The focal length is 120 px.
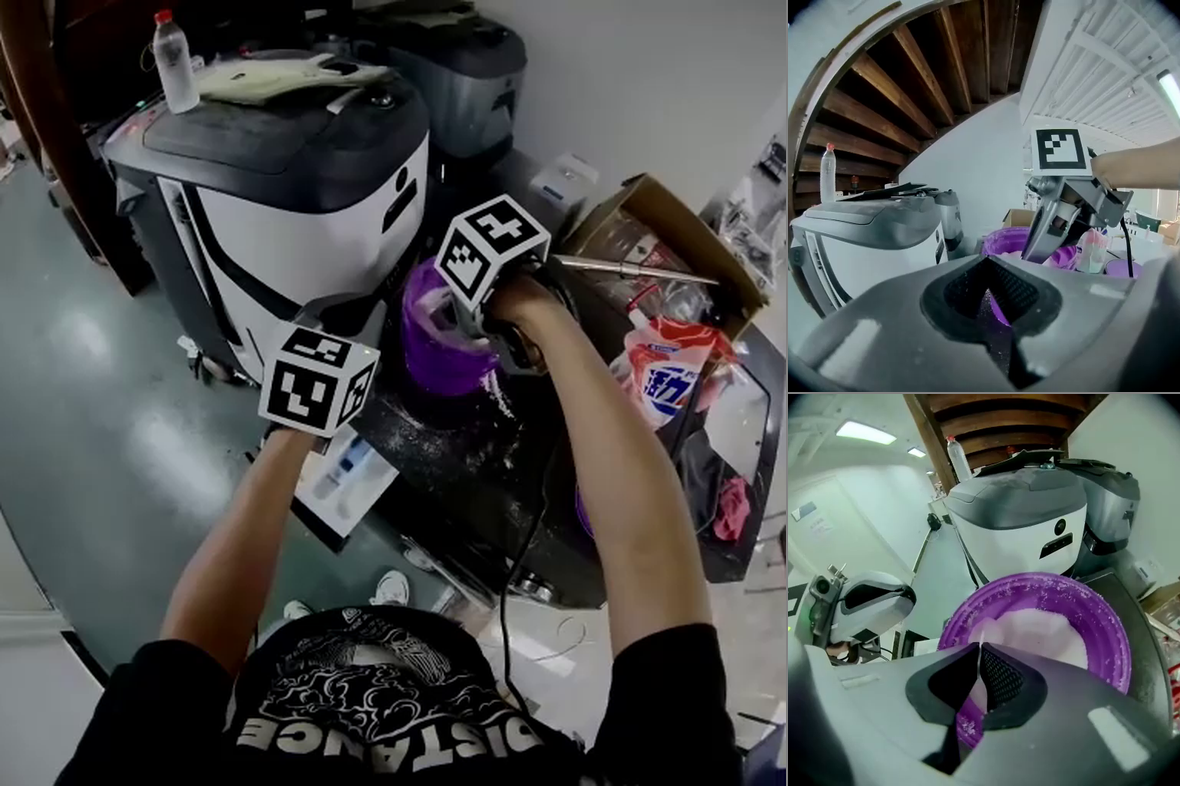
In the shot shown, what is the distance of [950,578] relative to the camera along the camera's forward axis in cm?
204.2

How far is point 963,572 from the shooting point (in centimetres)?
197.3

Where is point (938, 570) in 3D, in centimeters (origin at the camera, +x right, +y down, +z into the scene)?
(-95.3, -40.7, 230.9)

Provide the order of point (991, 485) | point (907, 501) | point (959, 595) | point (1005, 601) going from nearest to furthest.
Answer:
point (1005, 601) → point (991, 485) → point (959, 595) → point (907, 501)

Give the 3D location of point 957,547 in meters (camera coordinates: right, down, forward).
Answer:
(-0.580, -0.934, 2.419)

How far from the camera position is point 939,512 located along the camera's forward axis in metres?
3.49

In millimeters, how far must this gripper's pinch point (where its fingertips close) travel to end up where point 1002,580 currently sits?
67

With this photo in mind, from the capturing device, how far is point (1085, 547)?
1.805 feet

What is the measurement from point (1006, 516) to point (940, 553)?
2.70 m

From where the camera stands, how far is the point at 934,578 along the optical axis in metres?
2.23

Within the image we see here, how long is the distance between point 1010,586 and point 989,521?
0.22 metres

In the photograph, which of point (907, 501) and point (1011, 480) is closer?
point (1011, 480)

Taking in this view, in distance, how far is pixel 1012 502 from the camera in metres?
0.23

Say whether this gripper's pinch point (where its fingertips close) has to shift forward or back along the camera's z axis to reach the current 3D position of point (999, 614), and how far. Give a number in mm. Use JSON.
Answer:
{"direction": "forward", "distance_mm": 60}

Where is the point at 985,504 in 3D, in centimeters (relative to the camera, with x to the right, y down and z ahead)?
(0.3, -21.1, 24.6)

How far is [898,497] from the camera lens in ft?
6.54

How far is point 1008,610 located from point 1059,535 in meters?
0.31

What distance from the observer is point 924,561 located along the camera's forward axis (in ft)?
8.96

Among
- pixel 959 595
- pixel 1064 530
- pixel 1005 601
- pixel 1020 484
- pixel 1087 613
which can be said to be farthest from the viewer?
pixel 959 595

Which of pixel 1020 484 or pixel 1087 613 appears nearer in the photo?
pixel 1087 613

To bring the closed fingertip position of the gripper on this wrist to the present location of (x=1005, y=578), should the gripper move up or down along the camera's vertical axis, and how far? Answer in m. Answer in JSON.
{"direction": "up", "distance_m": 0.062}

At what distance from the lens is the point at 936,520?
3369mm

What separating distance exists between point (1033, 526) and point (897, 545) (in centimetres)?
288.7

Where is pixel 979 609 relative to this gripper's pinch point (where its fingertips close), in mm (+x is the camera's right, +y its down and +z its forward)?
(3, -28, 25)

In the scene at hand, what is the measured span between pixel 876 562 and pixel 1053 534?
8.415 feet

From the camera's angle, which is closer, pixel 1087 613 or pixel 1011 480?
pixel 1087 613

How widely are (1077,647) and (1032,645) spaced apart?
0.193 ft
